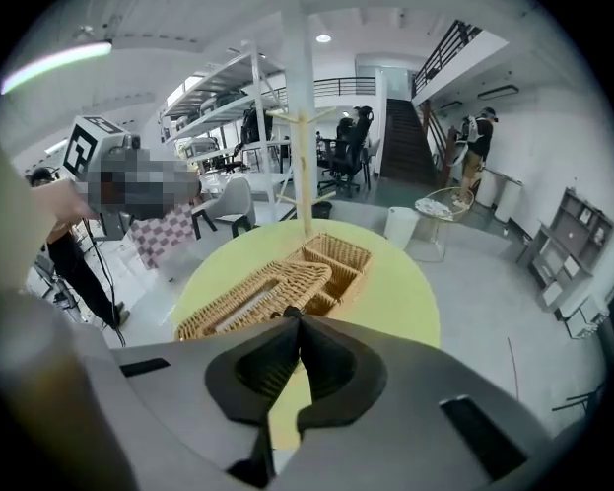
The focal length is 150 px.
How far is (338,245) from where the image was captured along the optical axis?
1.045 ft

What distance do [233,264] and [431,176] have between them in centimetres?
406.5

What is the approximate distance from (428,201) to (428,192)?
1.255m

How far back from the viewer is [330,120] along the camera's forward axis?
5.382 meters

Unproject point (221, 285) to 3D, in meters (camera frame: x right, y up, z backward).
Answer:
(-0.214, -0.101, -0.338)

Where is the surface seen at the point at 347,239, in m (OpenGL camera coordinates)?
(0.127, 0.020, -0.461)

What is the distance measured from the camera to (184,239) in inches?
51.24

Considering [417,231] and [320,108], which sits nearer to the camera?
[417,231]

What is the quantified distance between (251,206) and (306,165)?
70.6cm

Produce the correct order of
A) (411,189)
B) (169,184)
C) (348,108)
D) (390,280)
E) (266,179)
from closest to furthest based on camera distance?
(169,184)
(390,280)
(266,179)
(411,189)
(348,108)

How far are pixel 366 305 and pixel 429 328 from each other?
14.0 centimetres

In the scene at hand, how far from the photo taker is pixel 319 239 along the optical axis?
0.323 metres

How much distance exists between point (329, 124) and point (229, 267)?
24.515 feet

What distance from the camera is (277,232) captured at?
0.512m

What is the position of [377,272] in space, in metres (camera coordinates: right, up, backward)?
(0.178, -0.068, -0.352)

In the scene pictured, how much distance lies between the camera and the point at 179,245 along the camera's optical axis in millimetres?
1263

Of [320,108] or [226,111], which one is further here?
[320,108]

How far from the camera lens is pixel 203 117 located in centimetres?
108.5

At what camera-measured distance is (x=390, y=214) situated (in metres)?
1.354

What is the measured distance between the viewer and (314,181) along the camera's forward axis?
71.17 inches

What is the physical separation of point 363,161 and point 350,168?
408 mm

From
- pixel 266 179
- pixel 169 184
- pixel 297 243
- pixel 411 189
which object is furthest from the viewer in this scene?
pixel 411 189
